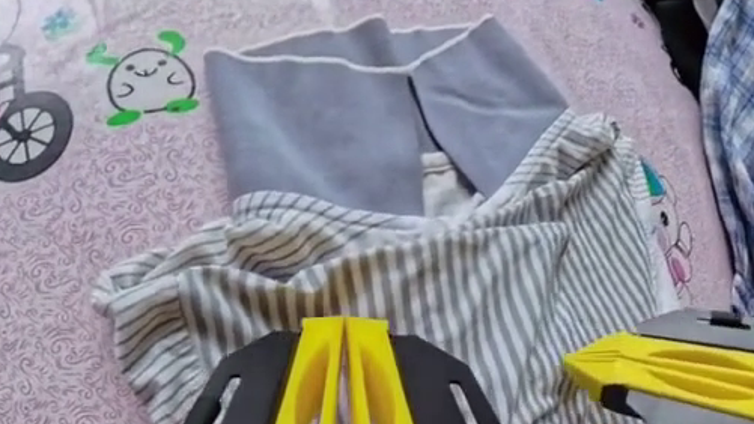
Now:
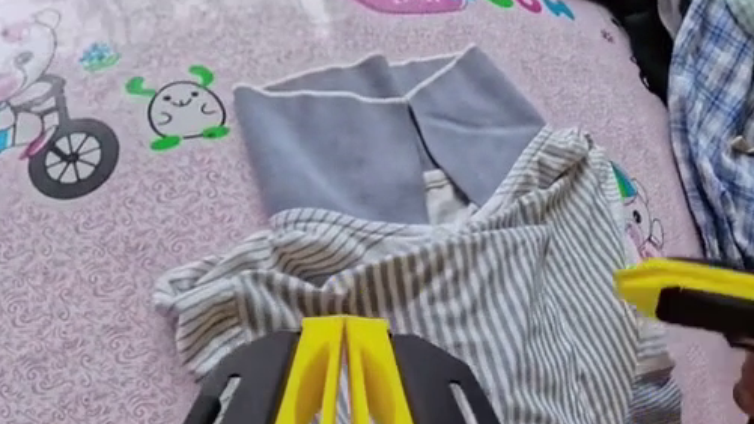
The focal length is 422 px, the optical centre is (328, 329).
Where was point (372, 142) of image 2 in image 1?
[363, 116]
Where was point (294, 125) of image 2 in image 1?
[271, 95]
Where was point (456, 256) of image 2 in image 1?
[455, 254]
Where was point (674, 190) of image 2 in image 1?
[704, 192]
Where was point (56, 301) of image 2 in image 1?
out of view
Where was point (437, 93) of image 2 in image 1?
[444, 66]
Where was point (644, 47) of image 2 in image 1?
[676, 37]
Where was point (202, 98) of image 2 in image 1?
[170, 67]
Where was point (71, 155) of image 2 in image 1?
[23, 133]
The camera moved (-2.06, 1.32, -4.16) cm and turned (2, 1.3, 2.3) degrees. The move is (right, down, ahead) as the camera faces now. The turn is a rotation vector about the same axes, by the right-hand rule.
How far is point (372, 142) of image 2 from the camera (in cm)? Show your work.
Same point in image 1: (363, 116)
Lens distortion: too large to triangulate
Depth ~ 28.0 cm
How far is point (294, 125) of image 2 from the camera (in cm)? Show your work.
Same point in image 1: (271, 95)
Lens distortion: too large to triangulate
Depth ~ 27.5 cm
